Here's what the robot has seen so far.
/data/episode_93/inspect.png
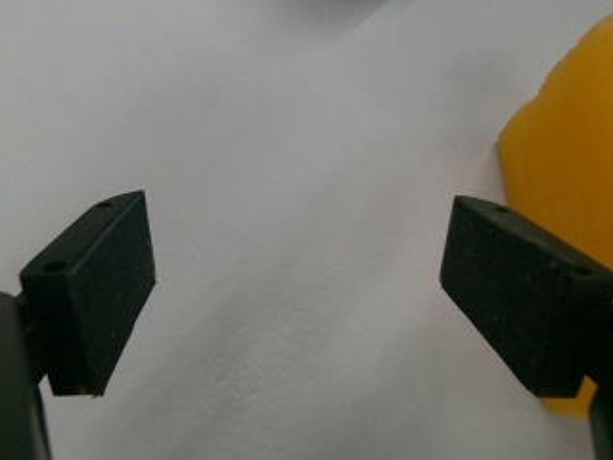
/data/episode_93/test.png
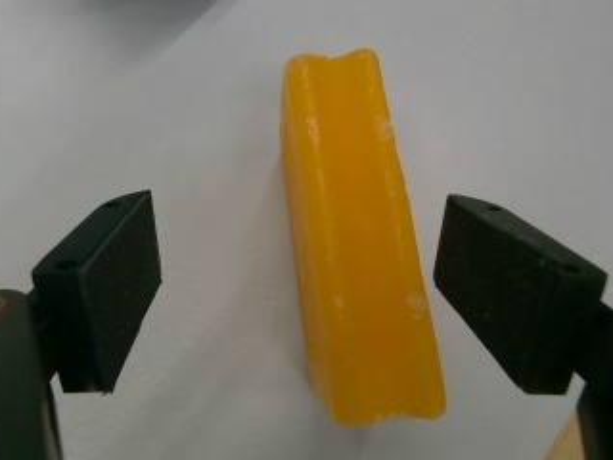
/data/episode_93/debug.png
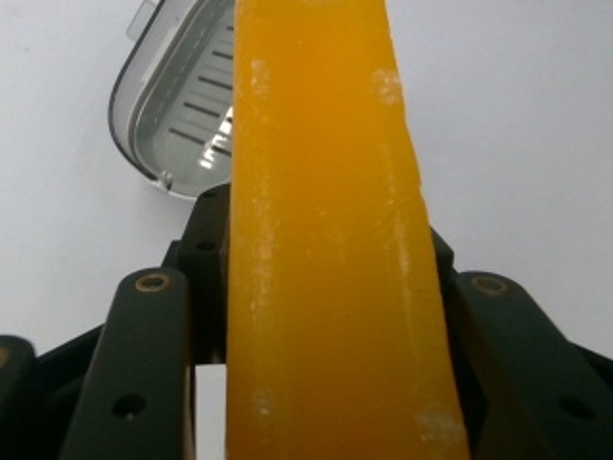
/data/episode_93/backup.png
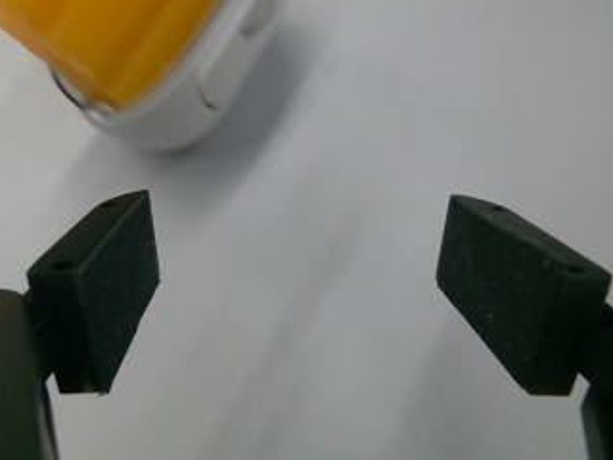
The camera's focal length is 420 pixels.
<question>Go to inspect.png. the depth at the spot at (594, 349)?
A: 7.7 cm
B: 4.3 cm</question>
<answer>A: 7.7 cm</answer>
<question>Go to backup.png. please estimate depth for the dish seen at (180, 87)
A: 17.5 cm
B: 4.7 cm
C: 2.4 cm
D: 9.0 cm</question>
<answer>A: 17.5 cm</answer>
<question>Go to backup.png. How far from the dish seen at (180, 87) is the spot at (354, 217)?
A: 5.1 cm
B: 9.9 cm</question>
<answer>B: 9.9 cm</answer>
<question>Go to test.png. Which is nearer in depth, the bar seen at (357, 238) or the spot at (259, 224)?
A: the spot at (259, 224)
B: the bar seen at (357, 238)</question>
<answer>B: the bar seen at (357, 238)</answer>
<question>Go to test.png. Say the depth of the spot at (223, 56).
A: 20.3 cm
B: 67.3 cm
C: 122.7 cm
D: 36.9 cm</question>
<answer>A: 20.3 cm</answer>
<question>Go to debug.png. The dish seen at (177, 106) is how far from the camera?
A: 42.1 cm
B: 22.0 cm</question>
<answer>B: 22.0 cm</answer>
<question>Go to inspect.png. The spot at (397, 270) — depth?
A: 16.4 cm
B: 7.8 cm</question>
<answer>A: 16.4 cm</answer>
